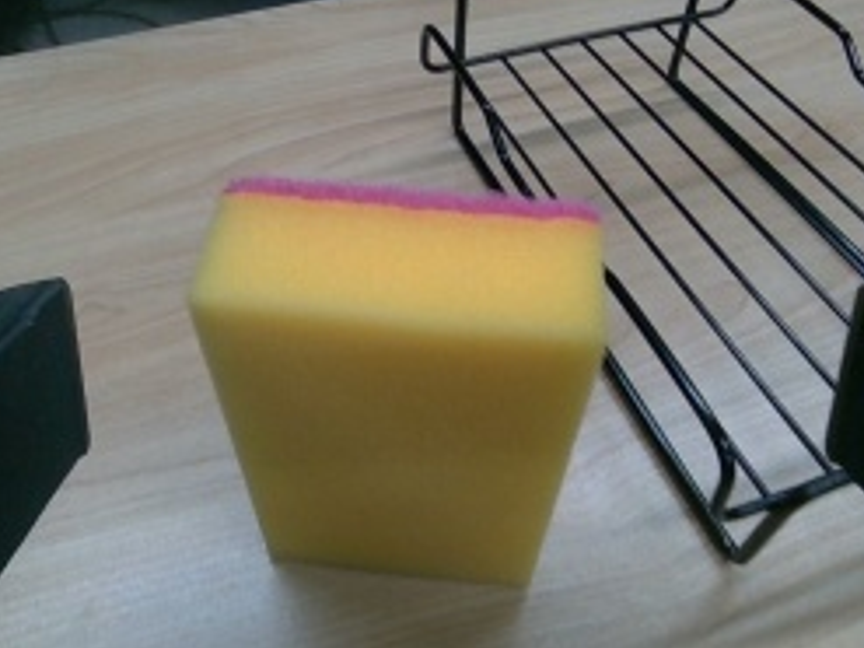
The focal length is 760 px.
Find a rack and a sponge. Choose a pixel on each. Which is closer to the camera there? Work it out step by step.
Rack: at (638, 120), depth ≈ 32.7 cm
Sponge: at (400, 306), depth ≈ 12.4 cm
Depths: 12.4 < 32.7
Answer: sponge
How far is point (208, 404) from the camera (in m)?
0.237
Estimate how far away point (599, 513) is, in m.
0.212
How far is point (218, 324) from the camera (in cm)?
12.8
